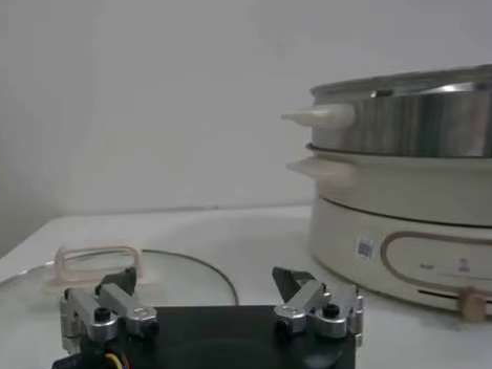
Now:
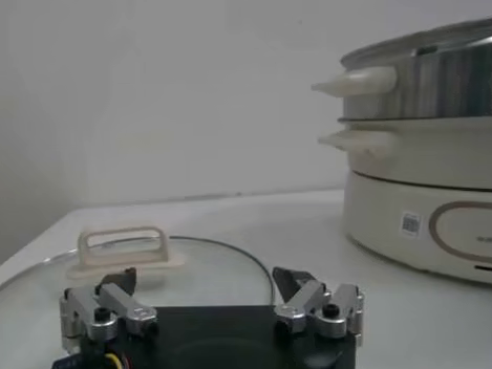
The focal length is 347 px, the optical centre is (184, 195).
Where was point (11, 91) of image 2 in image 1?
out of view
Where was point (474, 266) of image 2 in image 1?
[417, 290]
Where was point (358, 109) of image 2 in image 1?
[323, 139]
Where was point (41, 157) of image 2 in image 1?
[23, 165]
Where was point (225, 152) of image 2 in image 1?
[204, 167]
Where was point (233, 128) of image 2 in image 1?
[212, 144]
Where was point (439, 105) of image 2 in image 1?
[393, 143]
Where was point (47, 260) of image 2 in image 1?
[24, 272]
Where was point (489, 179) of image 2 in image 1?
[432, 213]
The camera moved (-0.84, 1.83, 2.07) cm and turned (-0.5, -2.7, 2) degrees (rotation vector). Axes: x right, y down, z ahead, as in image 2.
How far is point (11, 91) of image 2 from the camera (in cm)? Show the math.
Same point in image 1: out of view, so can't triangulate
Estimated depth ≈ 64.9 cm
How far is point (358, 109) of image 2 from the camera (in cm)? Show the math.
Same point in image 1: (323, 139)
Lens distortion: small
Corrected for the turn = (323, 139) rotated by (0.5, 2.7, -2) degrees = (340, 130)
Disparity in y = 130 - 109 = 21 px
Pixels from centre = 130 - 195 = -65 px
Depth = (focal length × move down - pixels from centre × move ahead) / disparity = (347 × 1.83 - (-65) × 2.07) / 21 = (635.01 - (-134.55)) / 21 = 769.56 / 21 = 36.6 cm
